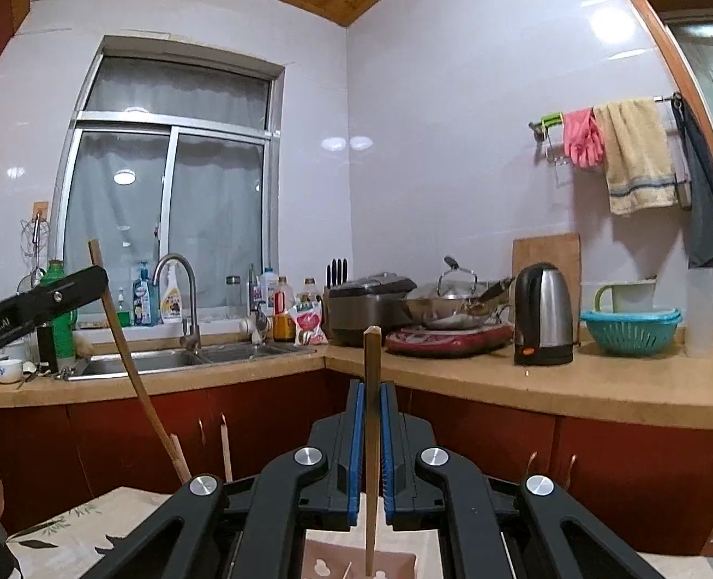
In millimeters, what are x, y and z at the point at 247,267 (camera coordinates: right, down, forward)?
(-558, -117, 1661)

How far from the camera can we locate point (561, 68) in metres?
0.871

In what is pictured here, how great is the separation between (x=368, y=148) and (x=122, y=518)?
6.117 ft

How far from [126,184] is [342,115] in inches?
50.67

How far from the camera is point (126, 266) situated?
4.265ft

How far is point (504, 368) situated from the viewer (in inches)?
26.73

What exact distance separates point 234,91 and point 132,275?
1.226 metres

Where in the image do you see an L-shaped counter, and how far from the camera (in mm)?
[590,387], 460 mm

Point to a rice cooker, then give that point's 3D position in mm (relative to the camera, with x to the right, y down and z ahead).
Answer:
(366, 305), at (32, 51, 1116)

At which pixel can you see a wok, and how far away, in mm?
[453,305], 910 mm

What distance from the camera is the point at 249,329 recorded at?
4.445 feet

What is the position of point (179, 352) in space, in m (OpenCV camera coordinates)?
(-0.666, 0.227, 1.124)

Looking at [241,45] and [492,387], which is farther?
[241,45]

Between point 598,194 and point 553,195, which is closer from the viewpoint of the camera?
point 598,194

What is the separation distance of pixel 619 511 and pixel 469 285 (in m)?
0.681

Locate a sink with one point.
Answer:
(153,362)

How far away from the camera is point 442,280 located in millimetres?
883

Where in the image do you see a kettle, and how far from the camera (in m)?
[544, 317], 0.648 m

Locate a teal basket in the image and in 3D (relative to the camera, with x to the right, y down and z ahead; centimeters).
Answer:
[629, 330], at (62.0, 8.5, 57.7)

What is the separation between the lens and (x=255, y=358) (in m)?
0.985

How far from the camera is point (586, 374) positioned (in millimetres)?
540

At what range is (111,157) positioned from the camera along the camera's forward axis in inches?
49.18

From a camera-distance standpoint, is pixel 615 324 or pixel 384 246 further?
pixel 384 246
